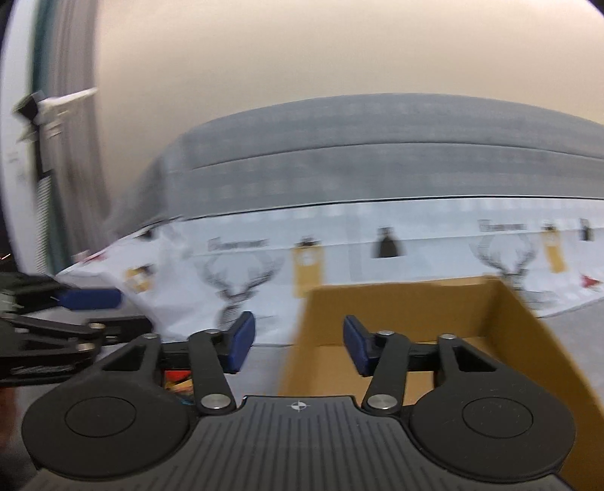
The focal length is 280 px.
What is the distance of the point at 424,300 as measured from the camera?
354mm

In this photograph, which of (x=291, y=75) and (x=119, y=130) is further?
(x=119, y=130)

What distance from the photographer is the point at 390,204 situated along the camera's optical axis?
1.879ft

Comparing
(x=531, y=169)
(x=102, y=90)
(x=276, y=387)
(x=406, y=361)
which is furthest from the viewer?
(x=102, y=90)

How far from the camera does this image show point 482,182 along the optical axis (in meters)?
0.54

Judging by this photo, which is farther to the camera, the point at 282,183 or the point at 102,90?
the point at 102,90

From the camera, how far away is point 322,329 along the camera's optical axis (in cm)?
39.8

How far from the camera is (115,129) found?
798 mm

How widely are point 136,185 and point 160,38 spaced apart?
0.54 m

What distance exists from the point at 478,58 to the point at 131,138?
1161mm

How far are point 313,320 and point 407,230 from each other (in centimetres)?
30.9

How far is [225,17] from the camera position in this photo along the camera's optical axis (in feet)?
2.05

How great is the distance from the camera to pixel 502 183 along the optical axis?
52.7cm

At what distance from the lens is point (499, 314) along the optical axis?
0.32 metres

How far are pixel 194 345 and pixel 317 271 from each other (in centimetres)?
50.1

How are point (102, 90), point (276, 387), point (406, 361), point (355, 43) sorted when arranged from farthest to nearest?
point (102, 90), point (355, 43), point (276, 387), point (406, 361)

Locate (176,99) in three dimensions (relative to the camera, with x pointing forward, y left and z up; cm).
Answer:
(74.3, 39.6, 49.4)

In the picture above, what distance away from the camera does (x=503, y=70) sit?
0.55m

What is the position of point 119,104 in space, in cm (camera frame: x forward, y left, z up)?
(76.1, 65.6, 54.4)

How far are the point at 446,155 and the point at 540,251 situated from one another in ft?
1.08

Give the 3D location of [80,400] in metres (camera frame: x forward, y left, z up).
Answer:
(0.045, 0.052, -0.035)

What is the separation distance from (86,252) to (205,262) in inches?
20.80

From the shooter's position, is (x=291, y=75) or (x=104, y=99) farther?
(x=104, y=99)
